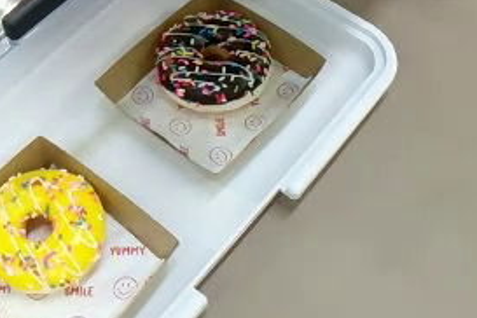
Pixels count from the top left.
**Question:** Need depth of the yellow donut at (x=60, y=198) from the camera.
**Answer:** Approximately 44.3 centimeters.

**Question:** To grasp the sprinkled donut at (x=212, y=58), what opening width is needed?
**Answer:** Approximately 9.0 centimeters.

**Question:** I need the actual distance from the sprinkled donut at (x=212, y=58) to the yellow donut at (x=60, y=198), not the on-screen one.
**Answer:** Approximately 16.3 centimeters.

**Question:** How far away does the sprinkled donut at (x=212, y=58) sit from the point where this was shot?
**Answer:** Approximately 49.7 centimeters.

